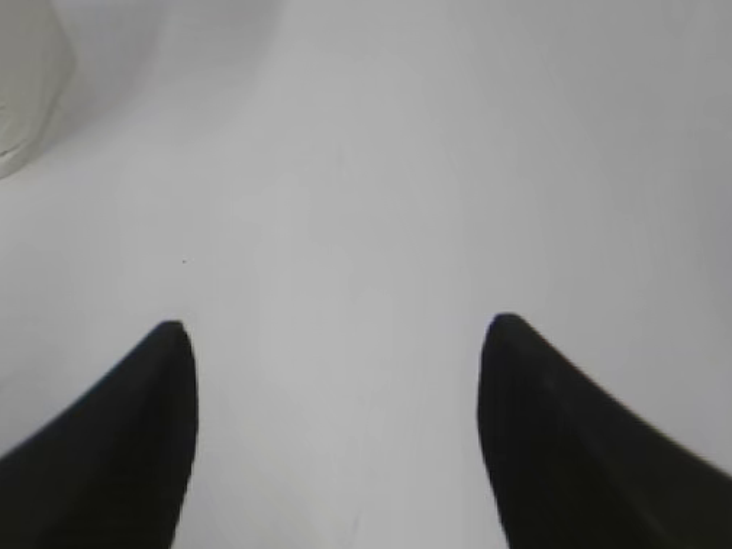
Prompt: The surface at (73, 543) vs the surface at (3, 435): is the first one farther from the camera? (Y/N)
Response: N

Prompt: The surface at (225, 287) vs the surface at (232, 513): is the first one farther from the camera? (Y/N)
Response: Y

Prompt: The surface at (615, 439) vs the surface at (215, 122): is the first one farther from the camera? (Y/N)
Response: N

